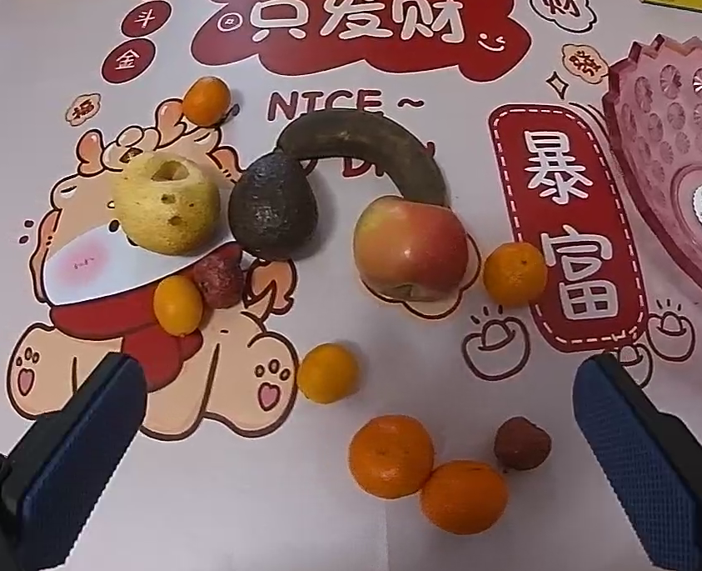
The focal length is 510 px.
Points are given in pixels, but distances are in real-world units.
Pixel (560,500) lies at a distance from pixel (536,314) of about 12 cm.
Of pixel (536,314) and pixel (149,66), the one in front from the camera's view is pixel (536,314).
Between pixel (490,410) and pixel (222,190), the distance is 24 cm.
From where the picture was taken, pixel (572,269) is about 33 cm away.
